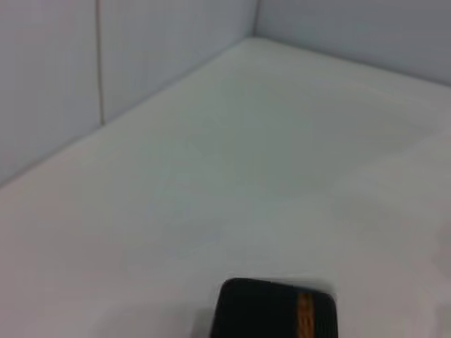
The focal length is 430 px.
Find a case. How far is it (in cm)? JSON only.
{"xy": [268, 310], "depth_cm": 23.8}
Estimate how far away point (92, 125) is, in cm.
38.2
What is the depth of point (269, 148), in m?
0.392
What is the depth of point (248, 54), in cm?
59.9
